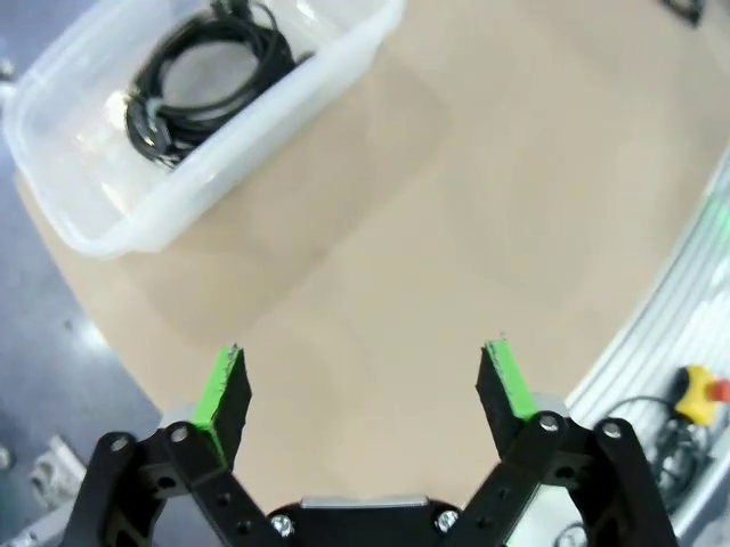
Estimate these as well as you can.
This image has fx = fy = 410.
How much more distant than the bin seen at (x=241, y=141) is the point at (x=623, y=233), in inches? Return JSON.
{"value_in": 4.9}
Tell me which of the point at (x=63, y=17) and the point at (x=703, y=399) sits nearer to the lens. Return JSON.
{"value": "point at (x=703, y=399)"}
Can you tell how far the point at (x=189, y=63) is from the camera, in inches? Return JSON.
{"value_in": 14.2}
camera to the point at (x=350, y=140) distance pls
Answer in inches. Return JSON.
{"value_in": 14.8}
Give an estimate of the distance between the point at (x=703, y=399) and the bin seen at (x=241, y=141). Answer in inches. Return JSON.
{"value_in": 27.4}
